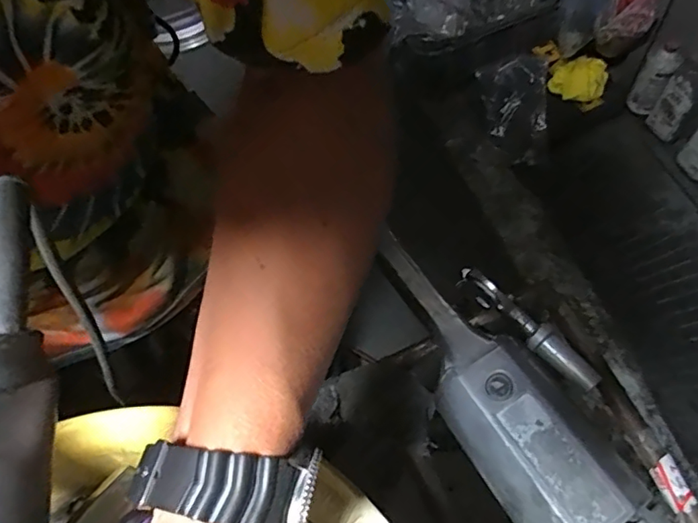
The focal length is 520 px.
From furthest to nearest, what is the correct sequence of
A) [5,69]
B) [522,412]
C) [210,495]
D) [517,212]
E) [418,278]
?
1. [517,212]
2. [418,278]
3. [522,412]
4. [5,69]
5. [210,495]

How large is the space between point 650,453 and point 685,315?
855 millimetres

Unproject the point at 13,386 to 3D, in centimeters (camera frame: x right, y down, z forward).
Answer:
(-10.1, 3.8, 17.3)

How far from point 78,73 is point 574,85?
1.338 metres

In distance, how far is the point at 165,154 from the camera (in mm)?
436

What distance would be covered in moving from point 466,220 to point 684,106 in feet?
1.946

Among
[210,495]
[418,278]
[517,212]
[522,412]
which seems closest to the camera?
[210,495]

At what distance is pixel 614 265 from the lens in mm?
1278

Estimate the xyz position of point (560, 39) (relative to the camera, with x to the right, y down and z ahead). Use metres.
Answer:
(0.551, -0.575, 1.304)

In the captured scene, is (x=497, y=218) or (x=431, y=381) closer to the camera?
(x=431, y=381)

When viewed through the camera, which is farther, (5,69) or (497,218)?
(497,218)

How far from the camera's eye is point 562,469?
1.168ft

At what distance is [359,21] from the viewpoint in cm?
18.1

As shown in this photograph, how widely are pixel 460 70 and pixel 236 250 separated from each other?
4.427ft

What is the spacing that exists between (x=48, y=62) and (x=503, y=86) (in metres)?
1.268

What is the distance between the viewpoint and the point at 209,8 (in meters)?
0.200

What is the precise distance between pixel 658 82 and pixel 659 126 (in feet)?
0.358

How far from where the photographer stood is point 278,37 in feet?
0.640

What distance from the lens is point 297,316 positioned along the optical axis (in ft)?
0.683

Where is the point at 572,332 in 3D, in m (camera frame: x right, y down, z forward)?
(0.203, 0.064, 0.456)

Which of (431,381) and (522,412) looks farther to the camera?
(431,381)

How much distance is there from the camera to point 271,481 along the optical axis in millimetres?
185

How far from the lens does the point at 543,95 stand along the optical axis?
130.3 cm
